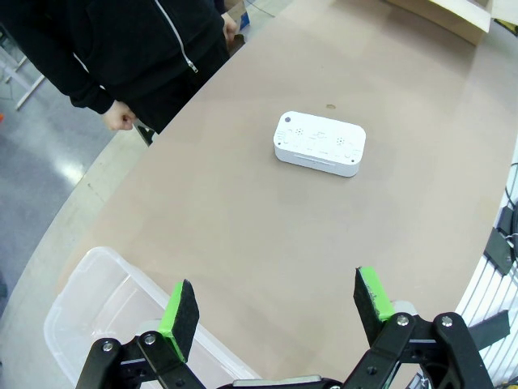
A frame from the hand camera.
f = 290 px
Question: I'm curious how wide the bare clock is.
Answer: 8.2cm.

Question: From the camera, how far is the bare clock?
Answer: 42.3cm.

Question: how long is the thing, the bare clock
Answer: 13.8cm.

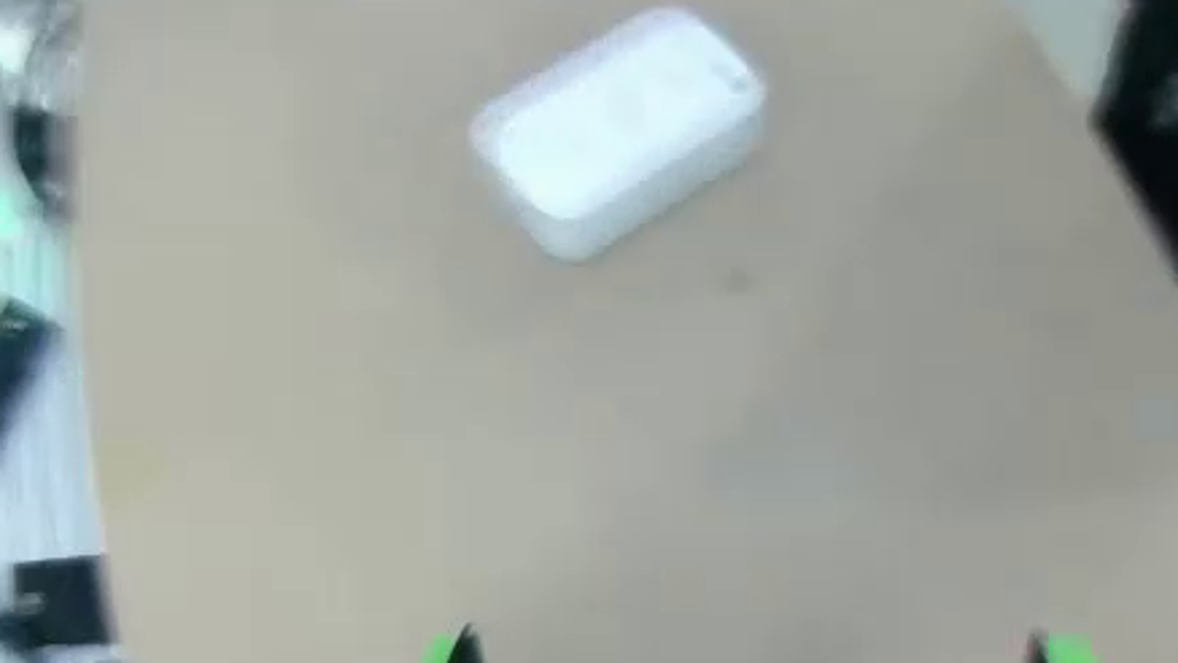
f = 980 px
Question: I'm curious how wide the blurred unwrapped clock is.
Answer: 9.4cm.

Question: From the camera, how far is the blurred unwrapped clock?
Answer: 46.7cm.

